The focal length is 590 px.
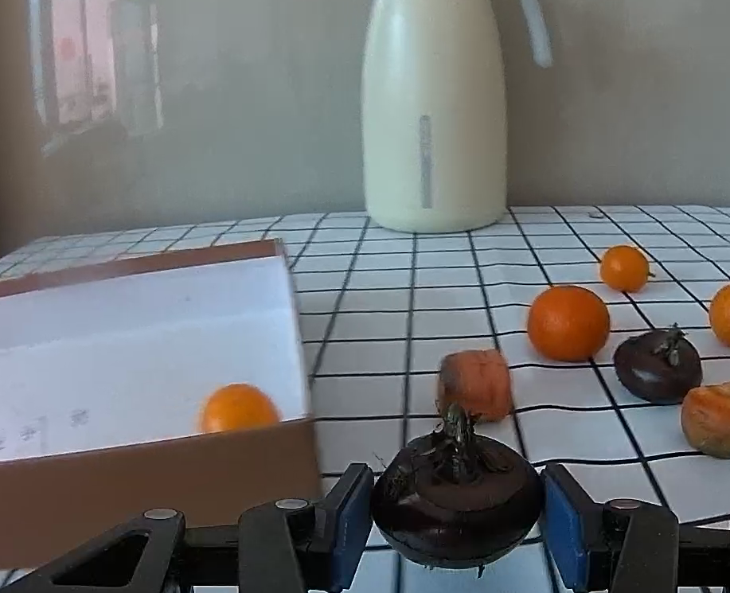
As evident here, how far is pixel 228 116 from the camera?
0.62m

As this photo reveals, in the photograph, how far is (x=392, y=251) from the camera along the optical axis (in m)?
0.48

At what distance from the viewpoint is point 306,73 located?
1.952ft

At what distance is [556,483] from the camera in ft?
0.39

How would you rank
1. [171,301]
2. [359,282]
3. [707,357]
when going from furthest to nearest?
[359,282], [171,301], [707,357]

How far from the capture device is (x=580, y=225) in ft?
1.70

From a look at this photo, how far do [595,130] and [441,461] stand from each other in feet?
1.78

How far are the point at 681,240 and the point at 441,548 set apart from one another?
1.457 feet

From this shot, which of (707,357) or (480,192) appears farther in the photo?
(480,192)

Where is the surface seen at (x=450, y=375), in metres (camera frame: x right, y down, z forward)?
(0.034, 0.032, 0.237)

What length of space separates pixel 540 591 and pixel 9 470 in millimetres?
168

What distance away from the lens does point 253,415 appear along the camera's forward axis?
212 millimetres

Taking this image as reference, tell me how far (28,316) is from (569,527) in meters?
0.36

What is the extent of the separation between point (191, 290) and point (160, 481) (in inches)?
8.00

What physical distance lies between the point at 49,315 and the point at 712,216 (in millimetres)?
602

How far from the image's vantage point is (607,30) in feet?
1.79

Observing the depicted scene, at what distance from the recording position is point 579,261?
431mm

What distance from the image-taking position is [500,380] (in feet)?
0.77

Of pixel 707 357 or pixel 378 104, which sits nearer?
pixel 707 357

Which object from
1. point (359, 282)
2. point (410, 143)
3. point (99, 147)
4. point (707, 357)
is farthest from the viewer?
point (99, 147)

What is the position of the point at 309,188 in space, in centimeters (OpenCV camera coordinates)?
(-6.2, -11.6, 63.4)

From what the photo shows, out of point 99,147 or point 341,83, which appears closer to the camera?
point 341,83

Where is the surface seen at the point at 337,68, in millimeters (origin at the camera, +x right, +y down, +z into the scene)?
(-34, -237, 590)
